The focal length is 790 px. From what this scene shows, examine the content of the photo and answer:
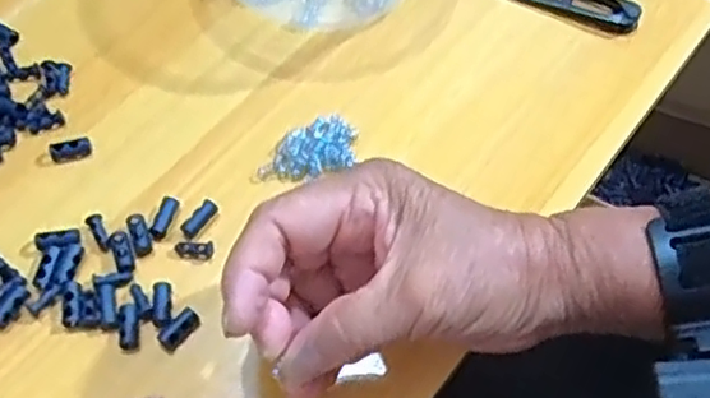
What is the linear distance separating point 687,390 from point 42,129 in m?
0.309

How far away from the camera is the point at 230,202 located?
1.203 feet

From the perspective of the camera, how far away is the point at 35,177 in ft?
1.230

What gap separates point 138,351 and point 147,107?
0.127 m

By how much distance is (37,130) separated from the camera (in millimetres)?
388

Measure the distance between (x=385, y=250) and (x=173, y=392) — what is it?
0.364ft

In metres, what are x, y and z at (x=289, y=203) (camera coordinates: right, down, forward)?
(-0.024, 0.002, 0.287)

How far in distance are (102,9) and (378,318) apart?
0.831 ft

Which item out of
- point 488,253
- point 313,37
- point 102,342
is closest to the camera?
point 488,253

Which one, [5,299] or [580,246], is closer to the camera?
[580,246]

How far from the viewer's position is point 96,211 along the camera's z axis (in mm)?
363

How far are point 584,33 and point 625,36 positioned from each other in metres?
0.022

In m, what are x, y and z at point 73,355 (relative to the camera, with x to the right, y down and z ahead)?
(-0.117, 0.065, 0.334)

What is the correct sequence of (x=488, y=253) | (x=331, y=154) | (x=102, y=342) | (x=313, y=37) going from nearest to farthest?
(x=488, y=253) → (x=102, y=342) → (x=331, y=154) → (x=313, y=37)

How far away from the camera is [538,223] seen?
11.53 inches

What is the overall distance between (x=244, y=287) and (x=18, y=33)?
229 millimetres

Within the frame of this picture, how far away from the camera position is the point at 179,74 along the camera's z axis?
408 mm

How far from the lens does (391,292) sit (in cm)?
27.6

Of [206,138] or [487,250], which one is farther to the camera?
[206,138]

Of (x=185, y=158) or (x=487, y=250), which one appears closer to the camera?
(x=487, y=250)

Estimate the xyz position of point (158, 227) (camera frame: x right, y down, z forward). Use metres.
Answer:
(-0.088, 0.013, 0.360)

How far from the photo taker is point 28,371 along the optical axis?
1.085 ft

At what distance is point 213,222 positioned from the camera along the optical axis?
1.188 feet
